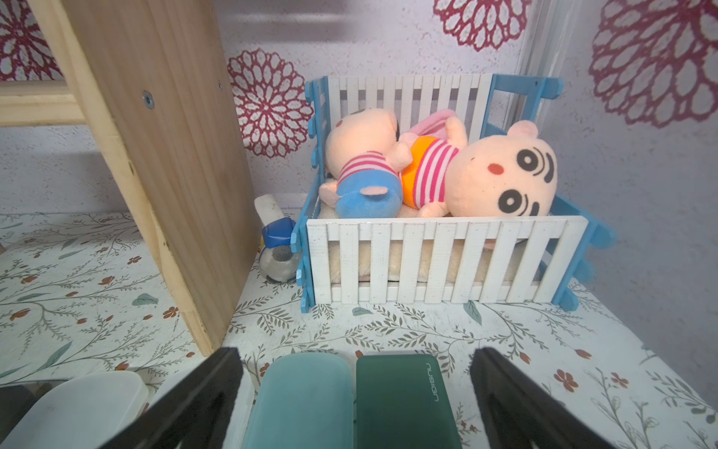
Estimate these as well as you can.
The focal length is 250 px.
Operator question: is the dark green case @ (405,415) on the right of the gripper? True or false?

true

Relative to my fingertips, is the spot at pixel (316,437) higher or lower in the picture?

The spot at pixel (316,437) is lower in the picture.

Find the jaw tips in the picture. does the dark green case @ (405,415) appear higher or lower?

The dark green case @ (405,415) is lower in the picture.

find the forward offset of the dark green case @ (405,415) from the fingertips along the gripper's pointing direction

Close to 1.5 inches.

